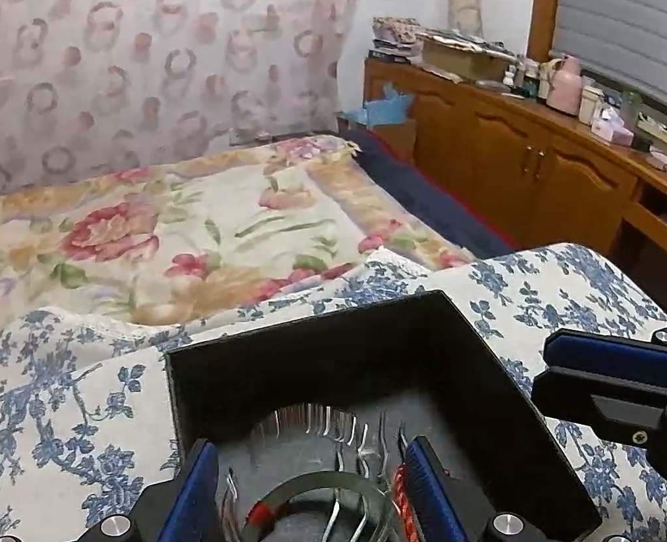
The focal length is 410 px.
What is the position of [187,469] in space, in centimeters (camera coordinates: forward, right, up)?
(9.2, -3.8, -5.1)

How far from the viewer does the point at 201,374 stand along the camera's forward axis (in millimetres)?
154

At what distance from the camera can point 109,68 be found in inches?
56.82

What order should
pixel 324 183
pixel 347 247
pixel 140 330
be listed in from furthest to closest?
pixel 324 183
pixel 347 247
pixel 140 330

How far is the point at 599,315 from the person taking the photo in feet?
0.919

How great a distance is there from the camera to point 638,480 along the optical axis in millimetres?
163

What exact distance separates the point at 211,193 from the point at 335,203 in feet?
1.079

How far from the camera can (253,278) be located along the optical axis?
0.725 m

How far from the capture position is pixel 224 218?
92.9 cm

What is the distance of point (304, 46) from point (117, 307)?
1678 millimetres

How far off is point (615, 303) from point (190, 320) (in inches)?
22.93

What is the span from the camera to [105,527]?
0.063m

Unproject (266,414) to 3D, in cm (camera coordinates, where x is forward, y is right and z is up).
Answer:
(17.9, -3.1, -6.6)

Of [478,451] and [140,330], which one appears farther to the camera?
[140,330]

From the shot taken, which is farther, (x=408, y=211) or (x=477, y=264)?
(x=408, y=211)

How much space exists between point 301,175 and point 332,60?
114.5 centimetres

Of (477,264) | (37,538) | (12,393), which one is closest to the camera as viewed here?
(37,538)

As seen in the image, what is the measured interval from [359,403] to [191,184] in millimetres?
1021

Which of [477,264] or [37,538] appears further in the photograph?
[477,264]

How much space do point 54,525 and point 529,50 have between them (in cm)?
212.4

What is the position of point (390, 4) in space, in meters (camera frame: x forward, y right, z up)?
(1.884, 0.323, 1.495)

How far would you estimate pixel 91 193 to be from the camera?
1.034 meters

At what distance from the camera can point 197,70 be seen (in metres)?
1.659
